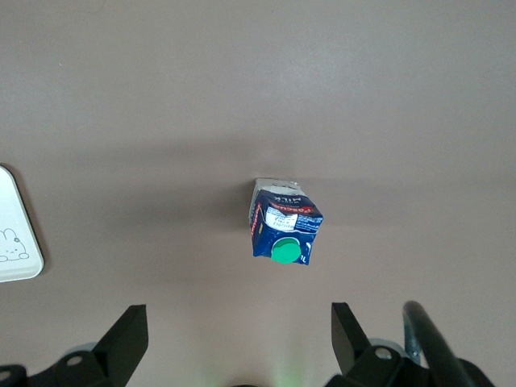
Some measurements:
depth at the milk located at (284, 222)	35 cm
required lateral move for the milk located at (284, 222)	right
